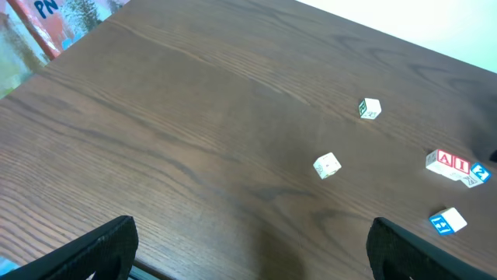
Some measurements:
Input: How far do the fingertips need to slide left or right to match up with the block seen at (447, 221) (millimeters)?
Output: 313 millimeters to the right
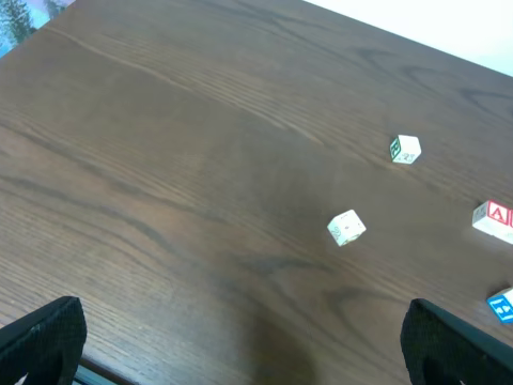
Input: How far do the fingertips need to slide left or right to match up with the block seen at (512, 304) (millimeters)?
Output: 313 millimeters to the right
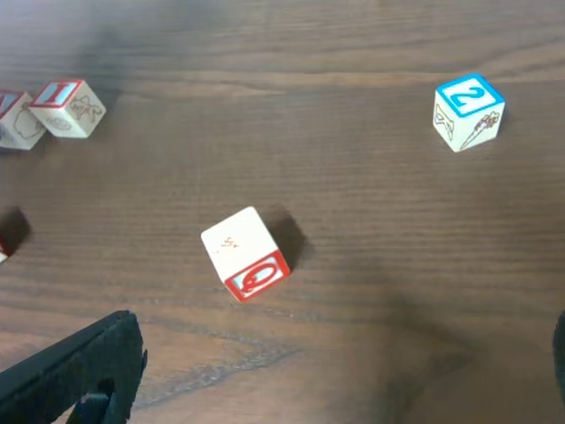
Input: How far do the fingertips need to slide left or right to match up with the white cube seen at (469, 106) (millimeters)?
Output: 70 millimeters to the right
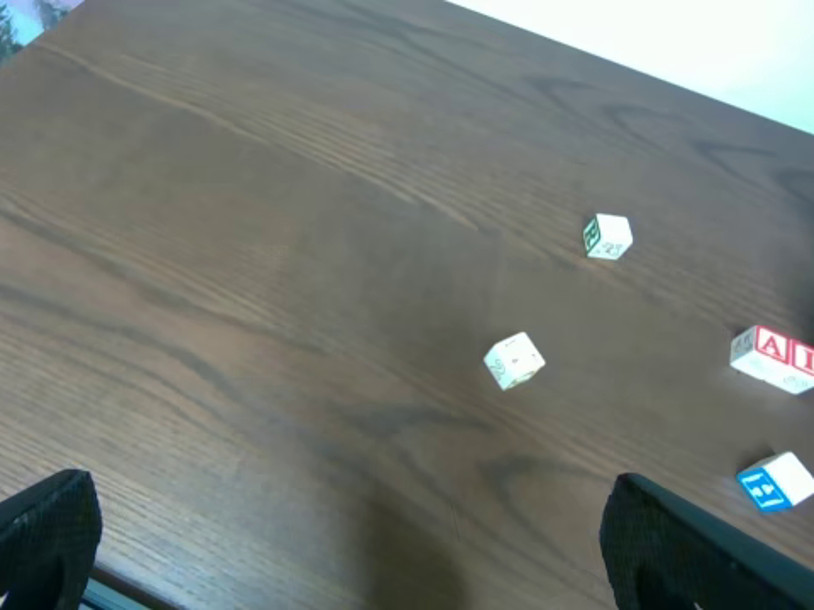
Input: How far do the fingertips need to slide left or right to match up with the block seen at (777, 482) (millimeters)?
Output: 313 millimeters to the right
